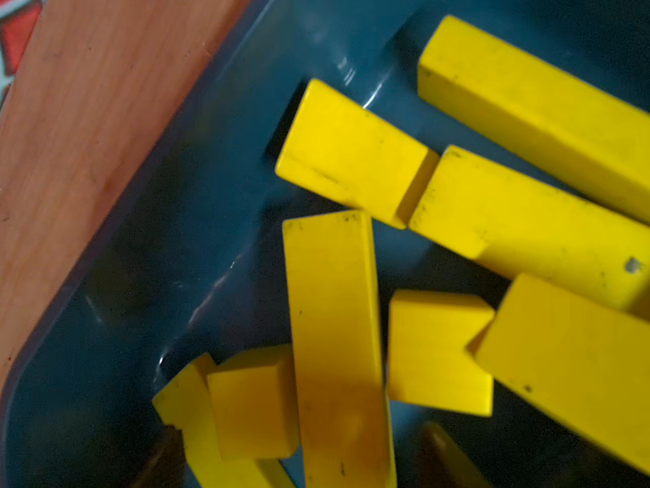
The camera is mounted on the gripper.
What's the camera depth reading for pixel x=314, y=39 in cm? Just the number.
10.0
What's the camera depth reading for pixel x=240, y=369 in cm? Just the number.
12.2
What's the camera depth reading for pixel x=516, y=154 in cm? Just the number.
12.1
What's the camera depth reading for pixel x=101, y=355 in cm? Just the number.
12.7
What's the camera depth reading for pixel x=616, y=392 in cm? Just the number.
8.8
